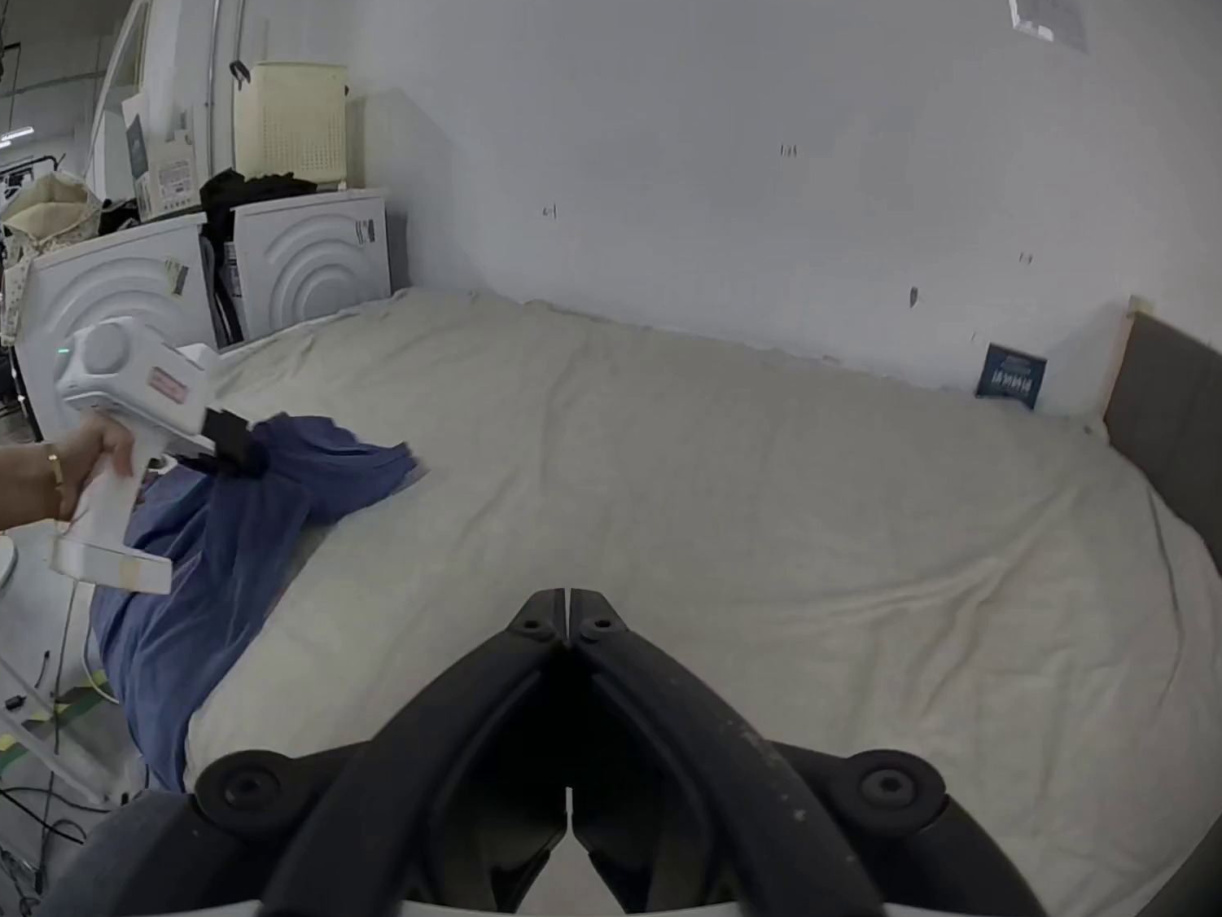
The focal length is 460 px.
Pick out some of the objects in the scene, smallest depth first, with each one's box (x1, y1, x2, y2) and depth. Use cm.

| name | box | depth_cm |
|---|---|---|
| beige plastic basket | [234, 63, 347, 183] | 116.7 |
| white washing machine | [233, 190, 391, 340] | 119.1 |

